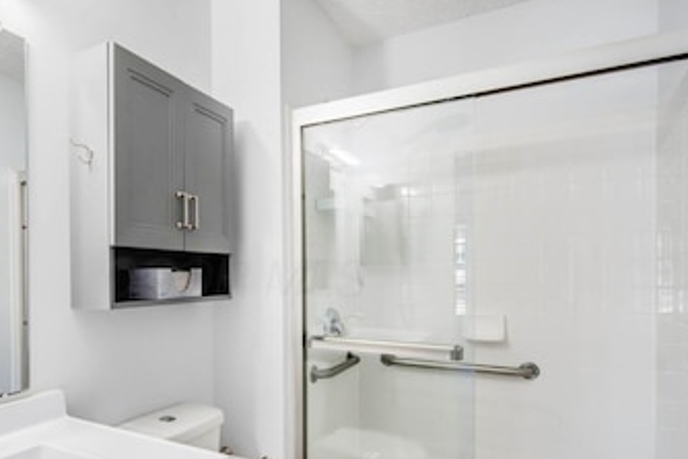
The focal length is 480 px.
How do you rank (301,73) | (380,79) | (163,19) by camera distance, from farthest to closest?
1. (380,79)
2. (301,73)
3. (163,19)

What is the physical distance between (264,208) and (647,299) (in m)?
1.54

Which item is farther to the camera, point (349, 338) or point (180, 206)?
point (349, 338)

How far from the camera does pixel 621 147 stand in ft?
7.42

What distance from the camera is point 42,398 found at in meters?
1.08

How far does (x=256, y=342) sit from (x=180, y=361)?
1.01ft

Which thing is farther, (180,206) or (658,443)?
(658,443)

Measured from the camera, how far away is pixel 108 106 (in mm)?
1228

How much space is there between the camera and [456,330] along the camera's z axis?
1947 mm

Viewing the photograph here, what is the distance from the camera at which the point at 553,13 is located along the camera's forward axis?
2.46 metres

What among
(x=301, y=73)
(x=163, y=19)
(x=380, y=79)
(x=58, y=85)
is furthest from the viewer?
(x=380, y=79)

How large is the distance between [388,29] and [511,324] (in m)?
1.52

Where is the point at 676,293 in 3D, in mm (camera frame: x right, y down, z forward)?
(1143, 251, 2036)

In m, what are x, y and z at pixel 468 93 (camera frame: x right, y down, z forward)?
(0.39, -0.45, 1.84)

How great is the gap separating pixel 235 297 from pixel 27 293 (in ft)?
2.84

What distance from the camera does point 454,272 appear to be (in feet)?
6.60

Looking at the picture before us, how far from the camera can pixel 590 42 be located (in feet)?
7.91

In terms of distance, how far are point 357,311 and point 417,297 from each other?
237 millimetres

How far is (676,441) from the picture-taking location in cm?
191

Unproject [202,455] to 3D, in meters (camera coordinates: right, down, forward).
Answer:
(-0.31, 0.50, 0.97)

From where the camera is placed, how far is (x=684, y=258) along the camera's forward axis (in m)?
1.95

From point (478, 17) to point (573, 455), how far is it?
1.99 metres
